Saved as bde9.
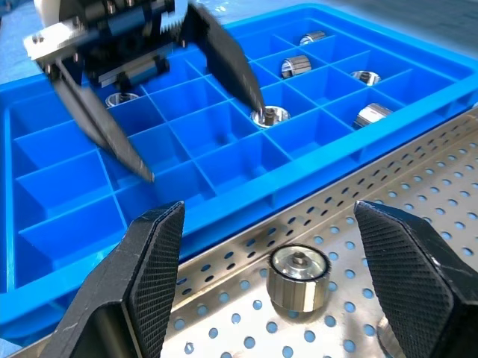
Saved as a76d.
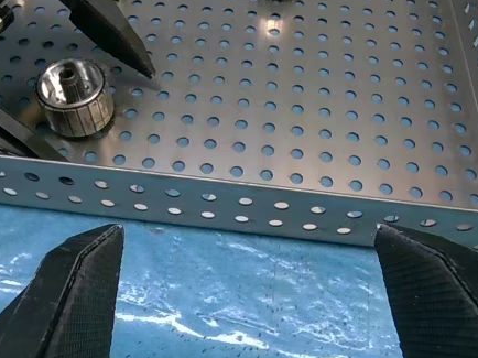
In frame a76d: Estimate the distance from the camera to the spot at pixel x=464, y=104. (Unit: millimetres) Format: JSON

{"result_mm": 244}

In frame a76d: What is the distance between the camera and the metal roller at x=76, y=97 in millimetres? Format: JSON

{"result_mm": 200}

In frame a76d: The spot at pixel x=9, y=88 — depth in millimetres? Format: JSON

{"result_mm": 225}

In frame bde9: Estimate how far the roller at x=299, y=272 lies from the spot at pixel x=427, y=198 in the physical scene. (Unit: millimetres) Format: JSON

{"result_mm": 128}

